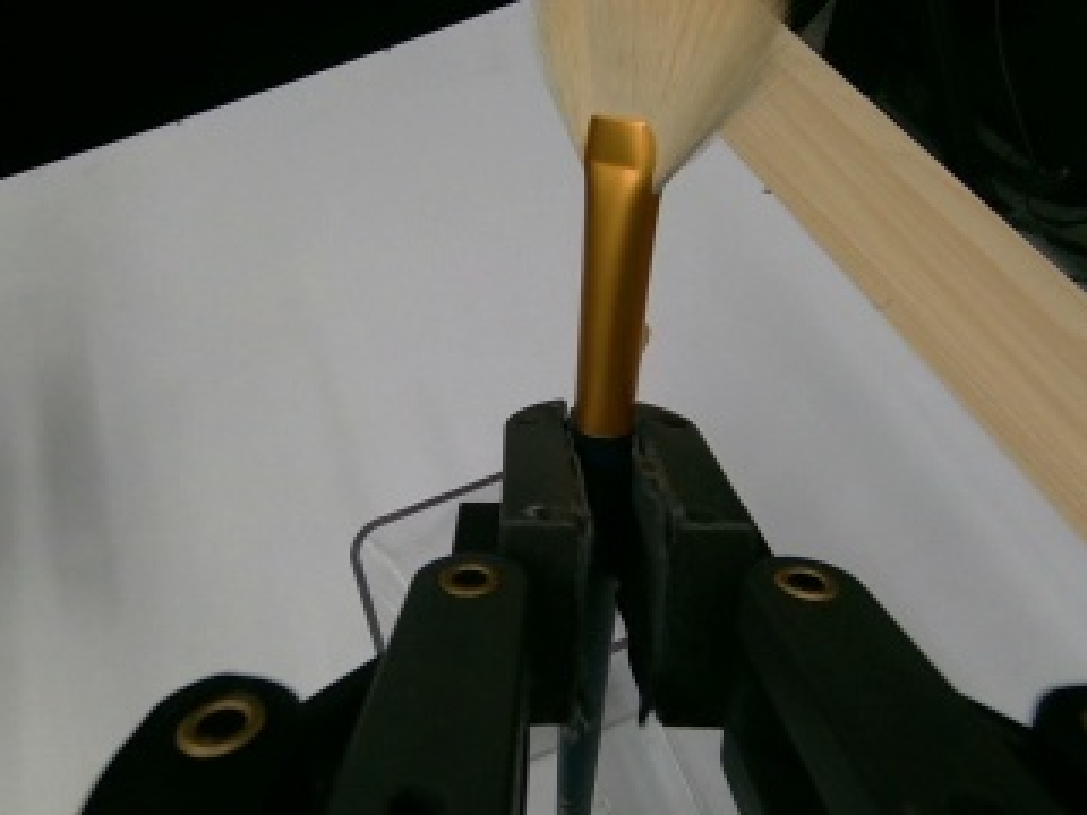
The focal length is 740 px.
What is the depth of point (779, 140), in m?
0.39
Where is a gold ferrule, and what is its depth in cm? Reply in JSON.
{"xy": [623, 195], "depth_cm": 8.1}
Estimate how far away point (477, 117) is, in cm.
38.8
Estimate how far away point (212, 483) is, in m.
0.29
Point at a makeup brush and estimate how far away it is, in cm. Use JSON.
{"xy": [653, 59], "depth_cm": 7.8}
